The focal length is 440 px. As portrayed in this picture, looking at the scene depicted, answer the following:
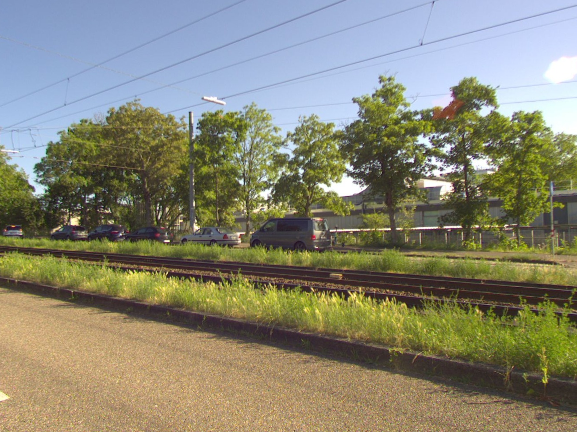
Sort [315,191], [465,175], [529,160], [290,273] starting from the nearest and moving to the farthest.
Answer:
1. [290,273]
2. [529,160]
3. [465,175]
4. [315,191]

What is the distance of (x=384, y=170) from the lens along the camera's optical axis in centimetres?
2727

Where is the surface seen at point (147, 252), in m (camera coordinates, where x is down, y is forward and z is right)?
(1.66, 19.74, -6.52)

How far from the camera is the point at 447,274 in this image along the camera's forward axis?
1204cm

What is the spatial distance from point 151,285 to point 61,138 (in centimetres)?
4375

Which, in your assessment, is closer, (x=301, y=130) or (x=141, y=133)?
(x=301, y=130)

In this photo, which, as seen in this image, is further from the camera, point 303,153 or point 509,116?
point 303,153

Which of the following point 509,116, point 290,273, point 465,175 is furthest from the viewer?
point 465,175

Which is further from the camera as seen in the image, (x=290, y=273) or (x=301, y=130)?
(x=301, y=130)

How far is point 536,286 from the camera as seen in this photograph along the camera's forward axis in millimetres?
10824

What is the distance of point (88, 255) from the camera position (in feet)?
71.2

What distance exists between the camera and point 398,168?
1020 inches

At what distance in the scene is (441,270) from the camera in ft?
41.4

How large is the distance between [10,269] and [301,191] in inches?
976

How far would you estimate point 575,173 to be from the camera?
82681 millimetres

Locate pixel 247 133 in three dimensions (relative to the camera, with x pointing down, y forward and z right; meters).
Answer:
(-6.85, 37.46, -3.56)

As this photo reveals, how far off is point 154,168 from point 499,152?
3402 cm

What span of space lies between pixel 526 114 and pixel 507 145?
2.63 meters

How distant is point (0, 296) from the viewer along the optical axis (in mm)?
8714

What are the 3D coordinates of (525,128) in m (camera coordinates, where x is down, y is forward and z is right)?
(-4.46, 24.71, 12.30)

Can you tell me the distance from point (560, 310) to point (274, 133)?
110ft

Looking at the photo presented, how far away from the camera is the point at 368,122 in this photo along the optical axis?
27685 mm

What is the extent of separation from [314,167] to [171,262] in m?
19.5
